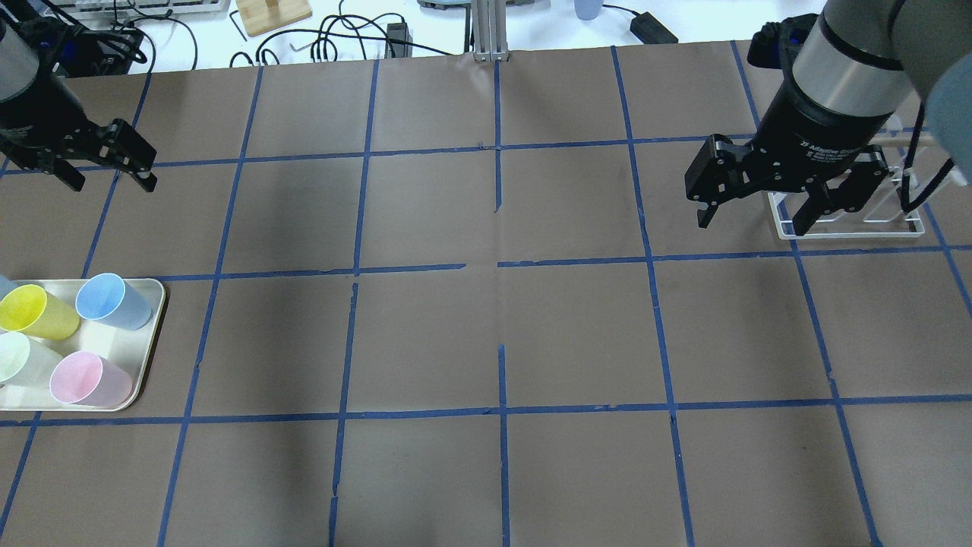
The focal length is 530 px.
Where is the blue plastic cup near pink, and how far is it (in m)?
(108, 297), 0.853 m
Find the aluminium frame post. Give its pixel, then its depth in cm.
(489, 23), 98.5 cm
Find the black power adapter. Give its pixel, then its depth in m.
(645, 27), 1.162 m
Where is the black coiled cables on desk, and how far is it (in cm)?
(389, 27), 121.6 cm
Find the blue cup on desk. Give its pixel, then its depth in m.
(585, 10), 1.189 m
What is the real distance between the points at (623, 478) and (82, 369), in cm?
81.1
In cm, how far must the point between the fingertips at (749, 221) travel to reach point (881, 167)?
12.0
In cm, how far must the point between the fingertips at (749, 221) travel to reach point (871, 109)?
18.5
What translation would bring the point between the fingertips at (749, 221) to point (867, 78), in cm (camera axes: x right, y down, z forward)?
-2.3, -7.0, -19.5
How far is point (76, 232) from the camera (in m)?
0.956
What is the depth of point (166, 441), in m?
0.794
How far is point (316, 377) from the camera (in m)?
0.823
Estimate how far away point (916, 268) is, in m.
0.842
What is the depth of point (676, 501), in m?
0.723
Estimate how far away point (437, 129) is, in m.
1.004
